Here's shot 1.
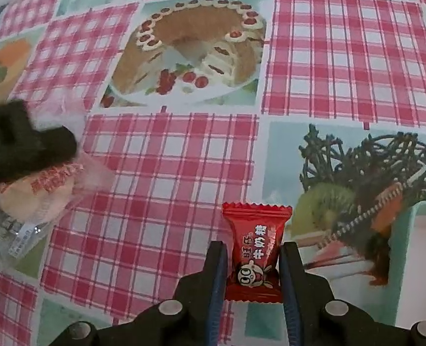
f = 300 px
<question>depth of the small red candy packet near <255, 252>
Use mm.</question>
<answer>roughly 113 mm</answer>
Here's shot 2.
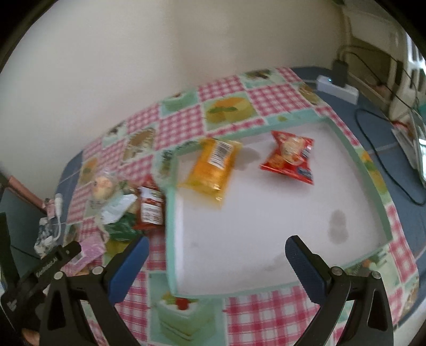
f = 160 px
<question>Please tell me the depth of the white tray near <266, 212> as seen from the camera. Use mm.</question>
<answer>roughly 207 mm</answer>
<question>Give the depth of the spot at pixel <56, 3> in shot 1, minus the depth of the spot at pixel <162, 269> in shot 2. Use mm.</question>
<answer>66 mm</answer>
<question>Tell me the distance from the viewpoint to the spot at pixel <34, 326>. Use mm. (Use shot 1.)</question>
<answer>roughly 148 mm</answer>
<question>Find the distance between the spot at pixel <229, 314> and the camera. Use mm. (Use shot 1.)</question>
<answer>roughly 131 mm</answer>
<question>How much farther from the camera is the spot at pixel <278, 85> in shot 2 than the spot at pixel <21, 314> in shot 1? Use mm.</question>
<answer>187 mm</answer>
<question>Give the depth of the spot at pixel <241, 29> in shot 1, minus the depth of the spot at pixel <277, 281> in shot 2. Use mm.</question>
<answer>41 mm</answer>
